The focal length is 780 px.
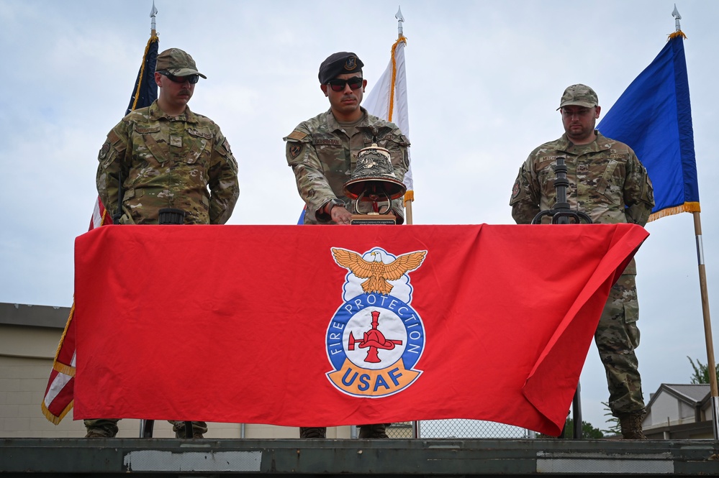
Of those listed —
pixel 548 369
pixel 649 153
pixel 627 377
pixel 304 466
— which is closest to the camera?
pixel 304 466

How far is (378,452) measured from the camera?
2438 mm

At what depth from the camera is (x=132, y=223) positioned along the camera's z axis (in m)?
4.20

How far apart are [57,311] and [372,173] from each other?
636 centimetres

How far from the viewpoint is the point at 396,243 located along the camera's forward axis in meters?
3.09

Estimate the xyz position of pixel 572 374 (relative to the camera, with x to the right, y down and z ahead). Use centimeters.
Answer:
(81, 51, 297)

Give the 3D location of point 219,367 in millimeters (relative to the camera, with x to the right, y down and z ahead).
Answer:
(-532, 489, 2967)

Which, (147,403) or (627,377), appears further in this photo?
(627,377)

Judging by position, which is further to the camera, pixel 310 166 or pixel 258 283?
pixel 310 166

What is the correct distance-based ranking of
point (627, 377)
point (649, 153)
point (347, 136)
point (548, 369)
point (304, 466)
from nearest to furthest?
point (304, 466)
point (548, 369)
point (627, 377)
point (347, 136)
point (649, 153)

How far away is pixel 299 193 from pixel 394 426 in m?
3.16

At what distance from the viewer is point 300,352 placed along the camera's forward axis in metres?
2.95

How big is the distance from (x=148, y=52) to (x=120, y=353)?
15.4ft

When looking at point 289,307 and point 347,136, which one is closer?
point 289,307

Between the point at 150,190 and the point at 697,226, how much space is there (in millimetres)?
4809

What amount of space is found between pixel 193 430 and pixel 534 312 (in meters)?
1.82

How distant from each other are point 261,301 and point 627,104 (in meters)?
5.57

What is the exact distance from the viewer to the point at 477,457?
7.98 ft

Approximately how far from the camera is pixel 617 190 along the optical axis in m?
4.48

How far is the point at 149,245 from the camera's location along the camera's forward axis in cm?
316

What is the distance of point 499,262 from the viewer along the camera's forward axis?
3080 mm

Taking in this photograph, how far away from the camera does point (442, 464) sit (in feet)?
7.95

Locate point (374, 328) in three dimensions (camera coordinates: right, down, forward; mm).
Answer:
(57, 334, 2928)
